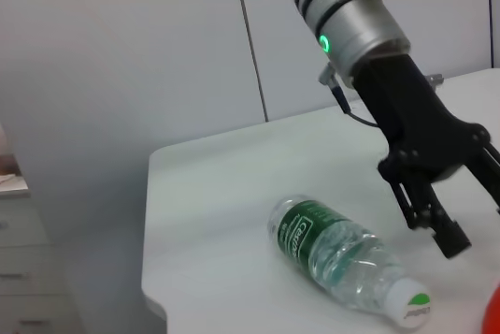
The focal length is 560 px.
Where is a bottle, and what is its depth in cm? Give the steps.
Position in the image: (335, 252)
Endpoints: (328, 291), (374, 234)
Size in the image = √((374 − 328)² + (291 − 234)²) = 73 px
True size ≈ 5.9 cm
Distance = focal length × true size ÷ size in the image = 560 × 5.9 ÷ 73 = 45.3 cm
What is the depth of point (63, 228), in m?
0.945
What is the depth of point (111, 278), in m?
0.999
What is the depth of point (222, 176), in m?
0.760
